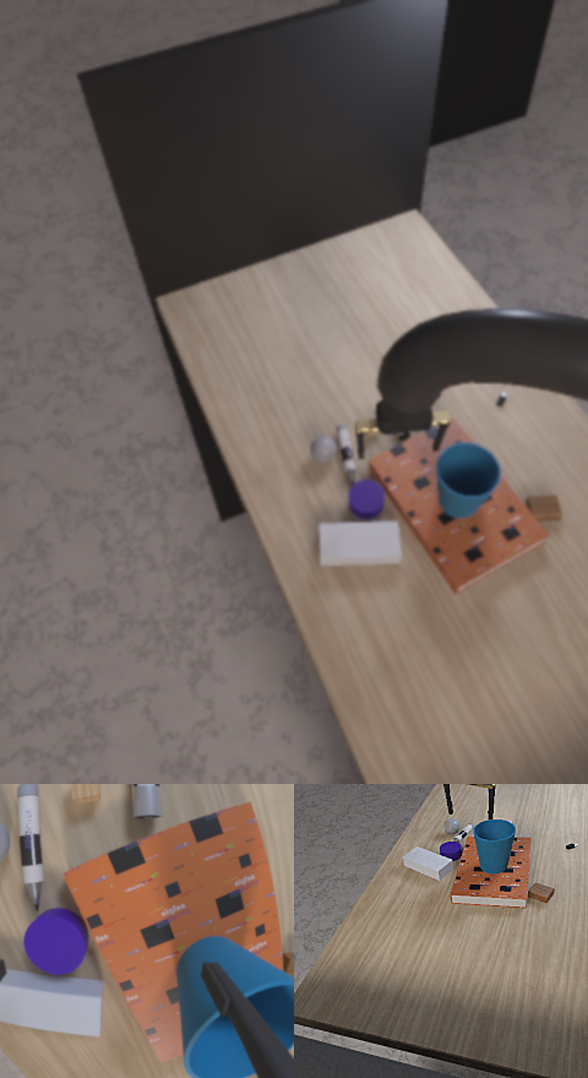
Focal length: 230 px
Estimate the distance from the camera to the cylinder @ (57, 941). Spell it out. Seventeen centimetres
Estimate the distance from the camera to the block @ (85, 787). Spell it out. Thirteen centimetres
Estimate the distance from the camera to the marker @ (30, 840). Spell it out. Fourteen centimetres
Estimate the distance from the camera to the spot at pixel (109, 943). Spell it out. Seventeen centimetres
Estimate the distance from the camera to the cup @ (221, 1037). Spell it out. Sixteen centimetres
